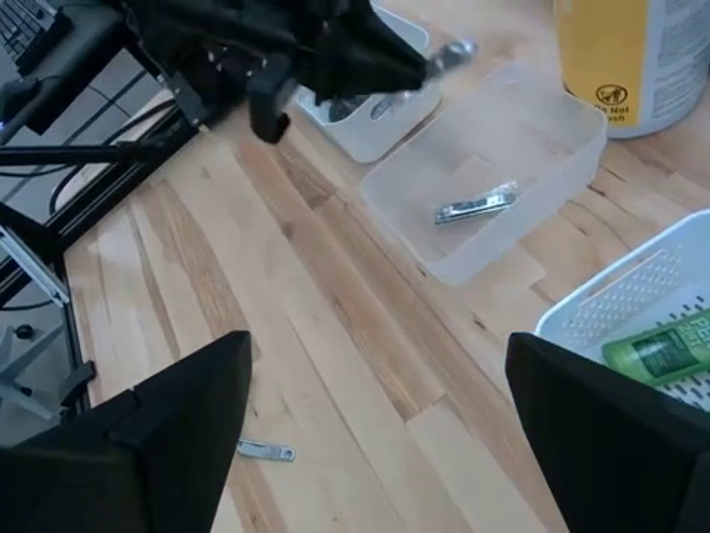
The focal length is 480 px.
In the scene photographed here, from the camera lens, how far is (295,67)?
1.040ft

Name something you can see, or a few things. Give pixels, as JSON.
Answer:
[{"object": "small clear tray", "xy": [497, 193]}]

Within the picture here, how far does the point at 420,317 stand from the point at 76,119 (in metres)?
0.938

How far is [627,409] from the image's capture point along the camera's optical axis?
0.070 meters

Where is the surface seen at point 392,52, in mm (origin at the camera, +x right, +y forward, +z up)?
(27, 349, 155)

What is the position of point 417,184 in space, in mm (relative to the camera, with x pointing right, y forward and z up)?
(66, 512, 87)

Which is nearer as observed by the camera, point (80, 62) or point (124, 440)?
point (124, 440)

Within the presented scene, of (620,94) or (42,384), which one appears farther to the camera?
(42,384)

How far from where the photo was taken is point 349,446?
41.8 centimetres

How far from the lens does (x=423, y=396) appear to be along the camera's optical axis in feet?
1.349

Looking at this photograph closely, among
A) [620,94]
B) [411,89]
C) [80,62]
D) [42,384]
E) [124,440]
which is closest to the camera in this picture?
[124,440]

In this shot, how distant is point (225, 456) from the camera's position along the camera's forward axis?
8.9 cm

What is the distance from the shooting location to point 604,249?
40.3cm

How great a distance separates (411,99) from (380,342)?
26.1 cm

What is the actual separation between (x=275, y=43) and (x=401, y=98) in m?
0.200

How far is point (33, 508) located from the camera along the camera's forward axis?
0.041m

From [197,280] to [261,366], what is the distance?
162 mm

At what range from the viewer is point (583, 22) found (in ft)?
1.162
